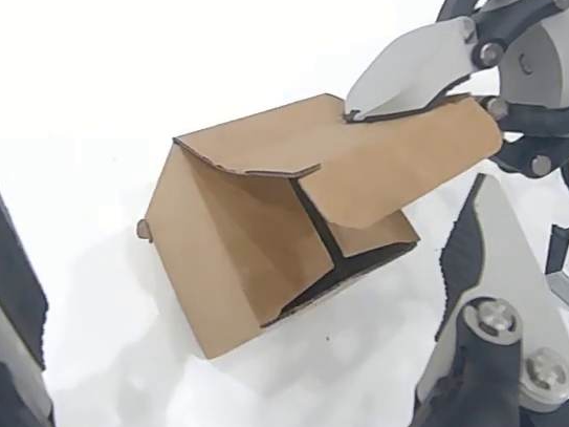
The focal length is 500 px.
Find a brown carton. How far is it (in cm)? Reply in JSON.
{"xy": [232, 203], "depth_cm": 18.4}
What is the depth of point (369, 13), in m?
0.391
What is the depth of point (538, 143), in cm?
18.7
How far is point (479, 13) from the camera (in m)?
0.172
